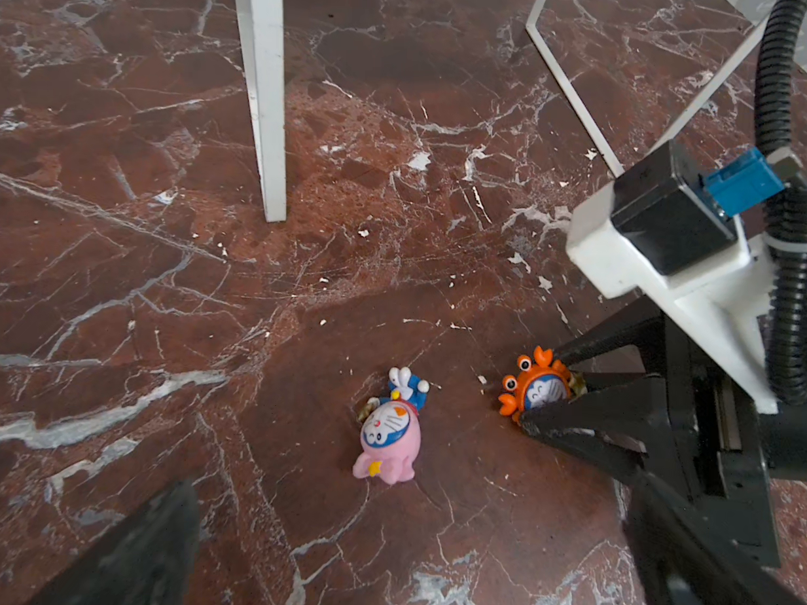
- Does nudging the orange figurine at (x=542, y=386) on its left side, as the camera sees it, move it closer or farther, relative to the pink plastic figurine at (x=390, y=427)?
- Farther
- Would a rightward swipe starting at the orange figurine at (x=542, y=386), as seen by the camera, head toward the pink plastic figurine at (x=390, y=427)?
- No
